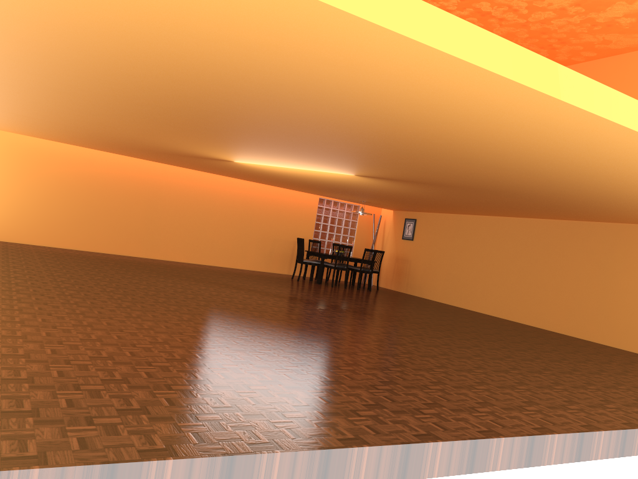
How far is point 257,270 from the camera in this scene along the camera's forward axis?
11.2 m

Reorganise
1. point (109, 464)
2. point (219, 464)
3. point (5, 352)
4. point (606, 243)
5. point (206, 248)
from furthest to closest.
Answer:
1. point (206, 248)
2. point (606, 243)
3. point (5, 352)
4. point (219, 464)
5. point (109, 464)

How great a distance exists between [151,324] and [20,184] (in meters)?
6.18

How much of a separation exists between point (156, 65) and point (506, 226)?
7.48 metres

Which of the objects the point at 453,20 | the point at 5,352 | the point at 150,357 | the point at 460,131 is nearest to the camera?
the point at 453,20

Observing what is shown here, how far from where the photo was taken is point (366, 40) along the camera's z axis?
2383mm

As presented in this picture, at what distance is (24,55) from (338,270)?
764 cm

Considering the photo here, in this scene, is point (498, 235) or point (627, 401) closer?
point (627, 401)

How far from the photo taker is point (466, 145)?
419 centimetres

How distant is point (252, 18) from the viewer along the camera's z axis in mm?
2339

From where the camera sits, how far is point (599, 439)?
317 cm

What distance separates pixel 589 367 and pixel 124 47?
16.6 feet

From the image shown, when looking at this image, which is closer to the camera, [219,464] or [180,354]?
[219,464]

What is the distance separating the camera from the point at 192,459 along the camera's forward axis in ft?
6.41

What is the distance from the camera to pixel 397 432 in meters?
2.59

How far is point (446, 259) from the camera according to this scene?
418 inches

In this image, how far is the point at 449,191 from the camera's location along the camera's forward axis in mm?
7174

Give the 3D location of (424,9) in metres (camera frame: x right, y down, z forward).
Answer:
(0.44, -0.96, 2.31)

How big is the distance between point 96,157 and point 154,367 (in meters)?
7.43

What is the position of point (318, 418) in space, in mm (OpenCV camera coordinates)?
(-1, 844, 2603)

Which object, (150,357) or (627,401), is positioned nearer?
(150,357)

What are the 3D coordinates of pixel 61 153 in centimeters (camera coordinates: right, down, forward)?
(-431, -143, 925)

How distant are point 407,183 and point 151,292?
3.38 metres
